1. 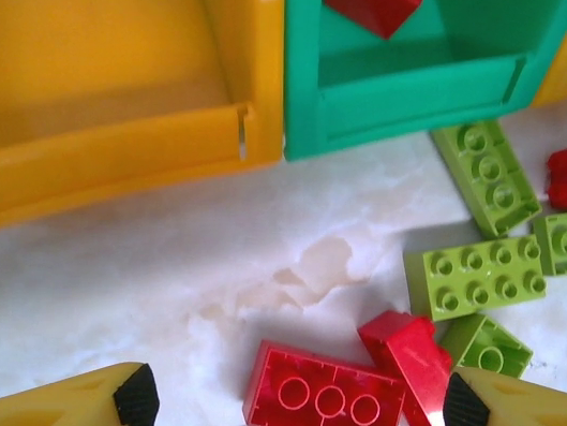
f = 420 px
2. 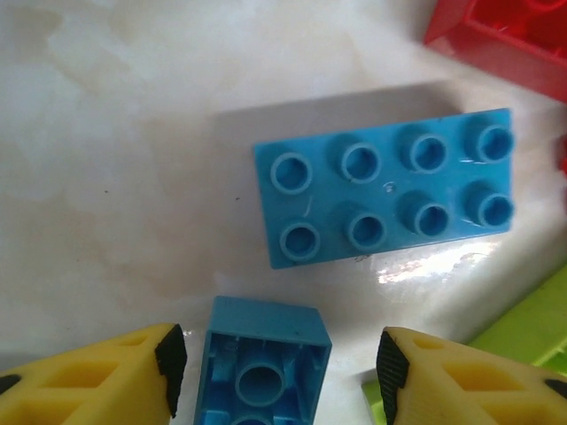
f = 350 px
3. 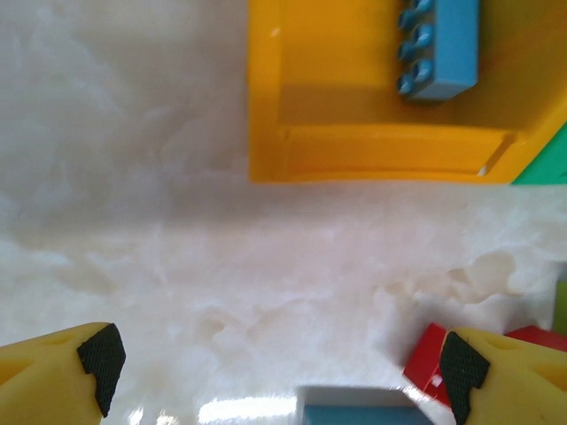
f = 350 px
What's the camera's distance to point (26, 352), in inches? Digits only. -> 2.9
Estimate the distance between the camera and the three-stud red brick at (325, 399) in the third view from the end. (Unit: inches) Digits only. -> 6.8
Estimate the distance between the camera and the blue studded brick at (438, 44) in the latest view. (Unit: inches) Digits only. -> 6.0
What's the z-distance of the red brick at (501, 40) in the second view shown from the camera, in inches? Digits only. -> 3.1
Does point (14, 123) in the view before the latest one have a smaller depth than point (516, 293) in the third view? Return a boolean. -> true
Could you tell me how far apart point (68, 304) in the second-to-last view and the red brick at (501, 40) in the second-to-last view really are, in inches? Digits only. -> 5.3
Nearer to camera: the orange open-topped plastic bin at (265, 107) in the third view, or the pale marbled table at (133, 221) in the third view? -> orange open-topped plastic bin
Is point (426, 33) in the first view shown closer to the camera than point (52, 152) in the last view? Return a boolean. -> false
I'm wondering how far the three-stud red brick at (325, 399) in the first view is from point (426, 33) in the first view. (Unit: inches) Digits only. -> 7.4
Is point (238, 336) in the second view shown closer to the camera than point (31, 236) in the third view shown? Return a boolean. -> true
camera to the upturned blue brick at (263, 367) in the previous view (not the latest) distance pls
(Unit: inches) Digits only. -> 3.5
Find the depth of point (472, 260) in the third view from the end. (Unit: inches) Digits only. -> 7.6
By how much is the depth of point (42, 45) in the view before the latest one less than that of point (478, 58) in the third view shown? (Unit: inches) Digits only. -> 3.0
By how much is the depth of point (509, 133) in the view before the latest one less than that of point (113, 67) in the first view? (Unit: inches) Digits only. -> 4.2
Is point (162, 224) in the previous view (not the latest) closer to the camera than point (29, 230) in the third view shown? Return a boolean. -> true
